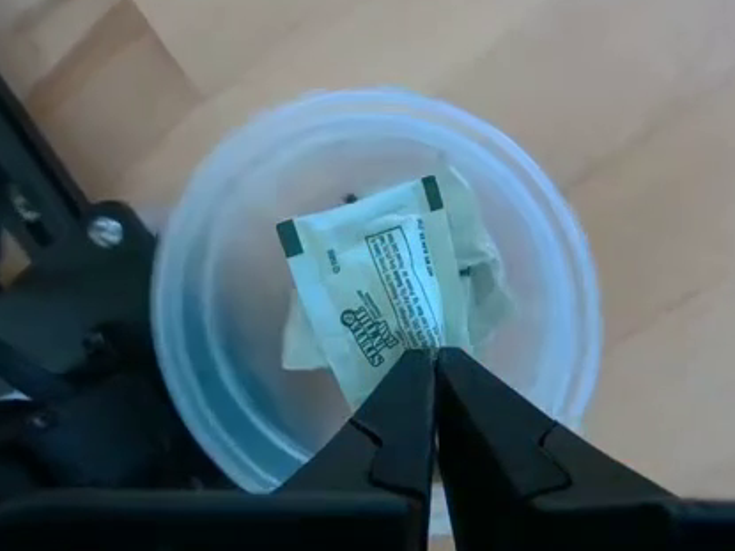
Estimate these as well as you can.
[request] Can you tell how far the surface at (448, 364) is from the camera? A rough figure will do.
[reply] ~10 centimetres
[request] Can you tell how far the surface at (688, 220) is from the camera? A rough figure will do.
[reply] ~17 centimetres
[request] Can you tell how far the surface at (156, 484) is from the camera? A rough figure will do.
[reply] ~16 centimetres
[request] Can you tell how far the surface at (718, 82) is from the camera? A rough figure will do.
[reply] ~16 centimetres
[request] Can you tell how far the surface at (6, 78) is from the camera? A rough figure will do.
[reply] ~20 centimetres
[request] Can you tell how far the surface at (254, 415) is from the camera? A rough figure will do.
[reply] ~16 centimetres
